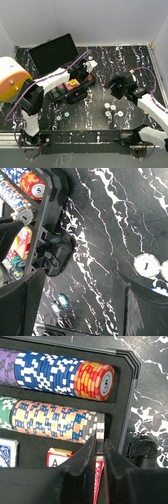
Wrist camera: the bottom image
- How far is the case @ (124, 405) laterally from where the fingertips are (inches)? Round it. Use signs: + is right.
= 1
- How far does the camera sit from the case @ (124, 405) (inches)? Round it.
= 6
